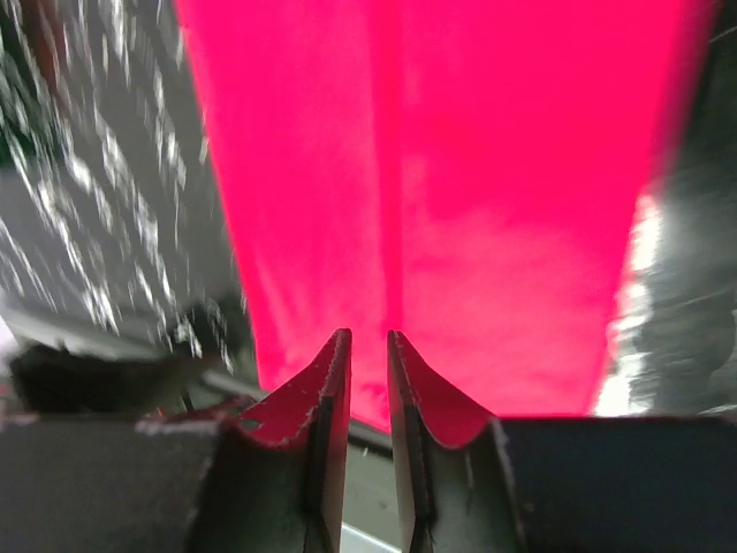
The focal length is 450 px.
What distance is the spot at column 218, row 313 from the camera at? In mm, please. Approx. 372mm
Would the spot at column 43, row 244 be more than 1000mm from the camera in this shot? No
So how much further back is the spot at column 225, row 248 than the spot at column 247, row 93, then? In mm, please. Approx. 77mm
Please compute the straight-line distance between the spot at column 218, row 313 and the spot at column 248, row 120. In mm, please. Approx. 176mm
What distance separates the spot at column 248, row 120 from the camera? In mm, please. Approx. 256mm
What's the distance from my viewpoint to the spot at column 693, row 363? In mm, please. Approx. 199mm
